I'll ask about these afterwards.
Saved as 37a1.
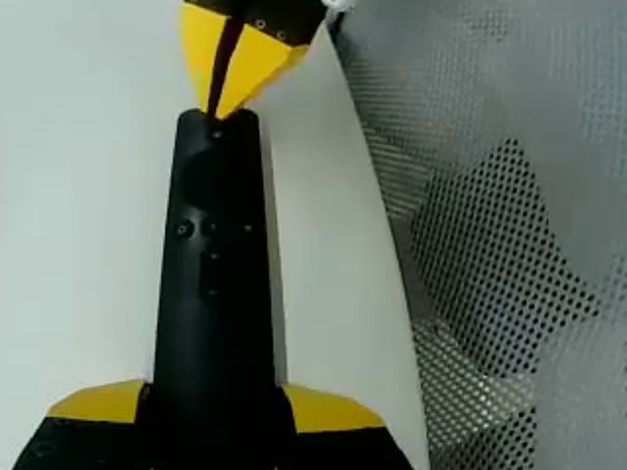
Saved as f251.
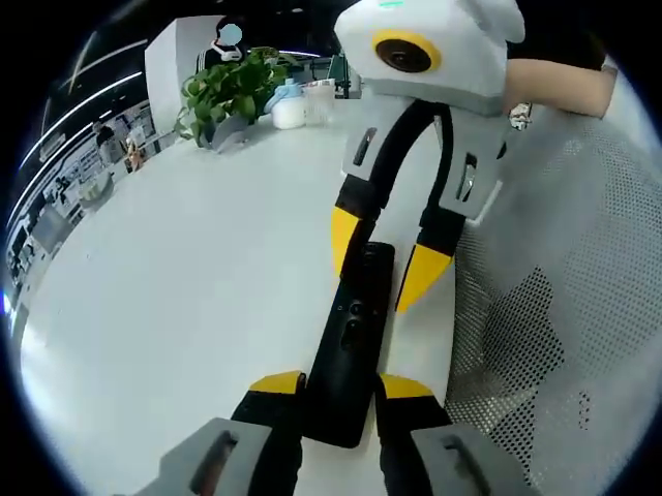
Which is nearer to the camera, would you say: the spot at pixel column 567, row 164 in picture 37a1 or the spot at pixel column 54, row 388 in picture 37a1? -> The spot at pixel column 54, row 388 in picture 37a1.
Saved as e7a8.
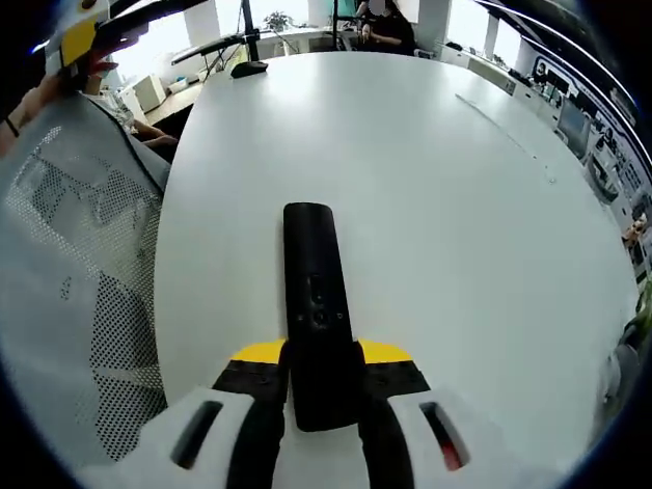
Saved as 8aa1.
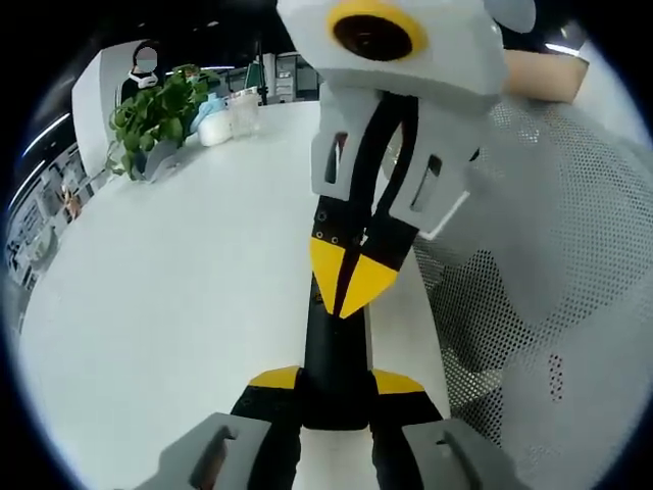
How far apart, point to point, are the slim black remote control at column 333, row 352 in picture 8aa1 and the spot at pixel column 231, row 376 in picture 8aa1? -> 73 millimeters.
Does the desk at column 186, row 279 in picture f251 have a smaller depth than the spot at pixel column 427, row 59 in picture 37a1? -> Yes.
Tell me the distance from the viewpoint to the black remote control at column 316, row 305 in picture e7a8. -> 119 millimeters.
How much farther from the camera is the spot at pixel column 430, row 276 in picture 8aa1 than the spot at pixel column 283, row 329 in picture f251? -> 63 millimeters.
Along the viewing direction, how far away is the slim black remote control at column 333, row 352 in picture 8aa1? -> 113 millimeters.
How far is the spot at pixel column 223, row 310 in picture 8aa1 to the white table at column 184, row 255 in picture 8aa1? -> 95 millimeters.
